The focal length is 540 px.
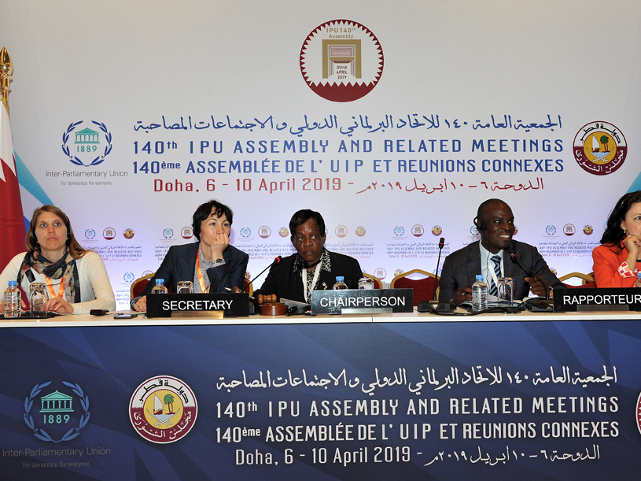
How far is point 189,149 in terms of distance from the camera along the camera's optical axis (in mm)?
4120

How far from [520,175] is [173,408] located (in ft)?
10.1

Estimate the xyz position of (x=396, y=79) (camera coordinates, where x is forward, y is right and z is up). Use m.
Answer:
(4.05, 0.58, 1.22)

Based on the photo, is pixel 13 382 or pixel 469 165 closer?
pixel 13 382

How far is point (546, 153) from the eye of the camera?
400cm

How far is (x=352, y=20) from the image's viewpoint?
404 centimetres

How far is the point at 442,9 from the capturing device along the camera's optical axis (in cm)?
403

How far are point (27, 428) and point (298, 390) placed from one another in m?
1.03

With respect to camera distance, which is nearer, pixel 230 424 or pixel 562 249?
pixel 230 424

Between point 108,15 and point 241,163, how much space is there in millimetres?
1489

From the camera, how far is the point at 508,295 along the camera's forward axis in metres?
2.79

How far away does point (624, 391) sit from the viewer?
6.62ft

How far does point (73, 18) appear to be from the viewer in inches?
163

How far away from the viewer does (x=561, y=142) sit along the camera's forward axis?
13.1 ft

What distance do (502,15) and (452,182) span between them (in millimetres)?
1320

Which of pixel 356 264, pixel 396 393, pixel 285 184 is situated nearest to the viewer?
pixel 396 393

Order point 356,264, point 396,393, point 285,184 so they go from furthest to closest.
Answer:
point 285,184, point 356,264, point 396,393

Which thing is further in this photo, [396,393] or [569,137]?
[569,137]

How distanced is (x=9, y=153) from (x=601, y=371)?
13.3 feet

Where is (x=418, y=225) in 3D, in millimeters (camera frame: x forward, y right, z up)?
(4089, 755, 114)

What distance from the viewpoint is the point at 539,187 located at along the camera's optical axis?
402 centimetres

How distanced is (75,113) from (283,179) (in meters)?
1.64

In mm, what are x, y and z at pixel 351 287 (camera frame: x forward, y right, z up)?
(3340, 192, -294)
